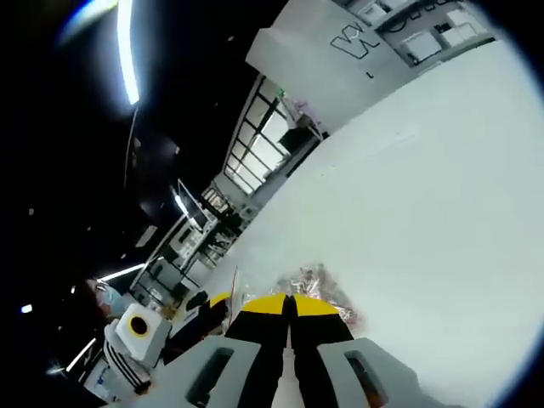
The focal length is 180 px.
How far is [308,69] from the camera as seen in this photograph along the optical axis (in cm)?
223.8

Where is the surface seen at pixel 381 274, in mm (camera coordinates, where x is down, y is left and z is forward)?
(50, -79, 120)

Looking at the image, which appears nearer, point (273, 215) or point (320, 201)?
point (320, 201)

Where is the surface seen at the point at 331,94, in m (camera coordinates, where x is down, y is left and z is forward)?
(-1.947, -0.821, 2.437)

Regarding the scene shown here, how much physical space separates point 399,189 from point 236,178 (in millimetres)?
5761

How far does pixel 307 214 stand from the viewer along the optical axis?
35.7 centimetres

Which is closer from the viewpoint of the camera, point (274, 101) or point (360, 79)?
point (360, 79)

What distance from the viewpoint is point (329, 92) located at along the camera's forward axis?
2414 millimetres

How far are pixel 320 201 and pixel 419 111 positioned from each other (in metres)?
0.304

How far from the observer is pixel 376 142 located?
1.096 ft

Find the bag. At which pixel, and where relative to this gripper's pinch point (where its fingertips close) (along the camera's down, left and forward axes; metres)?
(319, 285), offset (0.013, -0.024, 0.027)

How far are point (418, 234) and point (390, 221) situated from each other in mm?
41

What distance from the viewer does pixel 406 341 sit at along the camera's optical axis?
0.209ft

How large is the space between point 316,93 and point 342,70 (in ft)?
2.061

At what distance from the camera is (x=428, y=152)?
0.530 feet

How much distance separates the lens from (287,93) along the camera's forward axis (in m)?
2.751

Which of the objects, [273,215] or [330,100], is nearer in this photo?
[273,215]

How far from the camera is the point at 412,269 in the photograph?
9.8 cm
